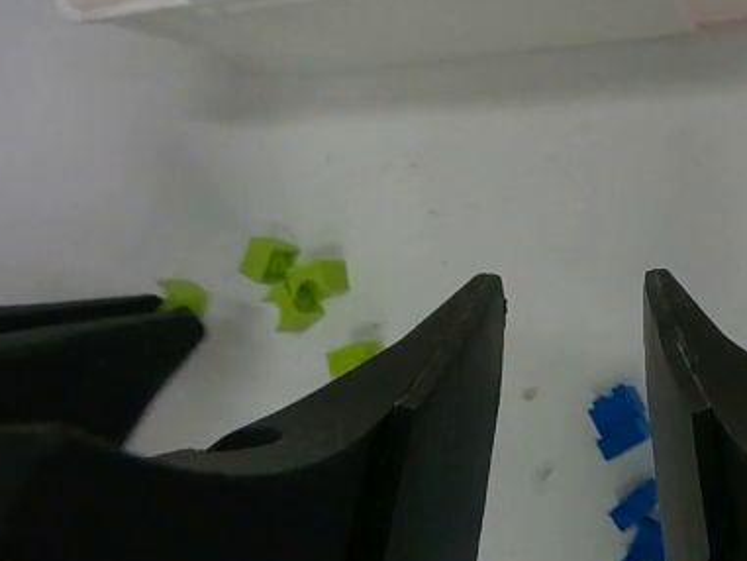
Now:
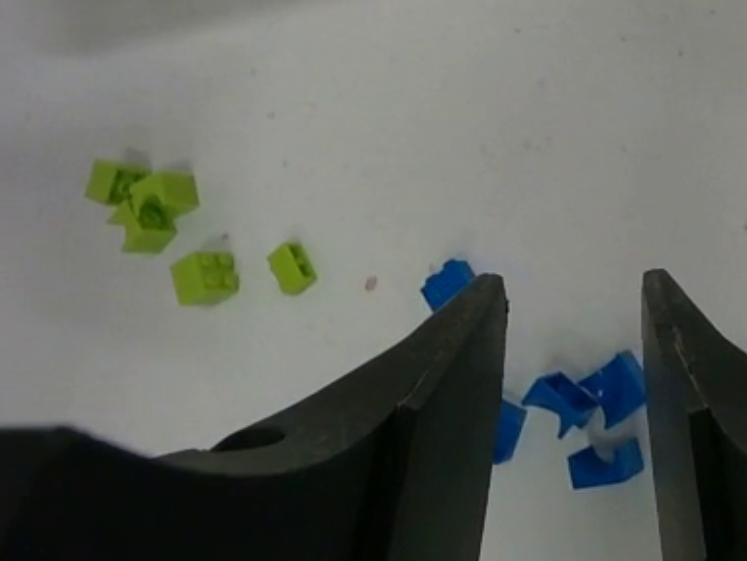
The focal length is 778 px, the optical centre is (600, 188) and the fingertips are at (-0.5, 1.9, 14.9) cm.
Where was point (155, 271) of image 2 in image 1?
[305, 352]
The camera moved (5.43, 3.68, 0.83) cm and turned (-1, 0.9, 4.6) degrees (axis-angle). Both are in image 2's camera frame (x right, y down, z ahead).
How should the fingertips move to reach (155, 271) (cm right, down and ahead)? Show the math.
Same point in image 1: (305, 352)
Lens distortion: small
With the camera's turn undone = (305, 352) rotated by (1, -0.9, -4.6) degrees = (306, 362)
Disparity in x = 306 − 155 = 151 px
Pixels from centre = 306 − 600 = -294 px
Depth = (focal length × move right − pixels from centre × move ahead) ÷ disparity = (778 × 5.43 − (-294) × 0.83) ÷ 151 = (4224.54 − (-244.02)) ÷ 151 = 4468.56 ÷ 151 = 29.6 cm
Right of the camera = (x − centre x) × depth ÷ focal length = (155 − 600) × 29.6 ÷ 778 = -16.9 cm
Down from the camera = (y − centre y) × depth ÷ focal length = (271 − 188) × 29.6 ÷ 778 = 3.2 cm
Offset = (right, down, depth) − fingertips = (-16.9, 3.2, 29.6) − (-0.5, 1.9, 14.9) = (-16.4, 1.3, 14.7) cm
Between the fingers? no
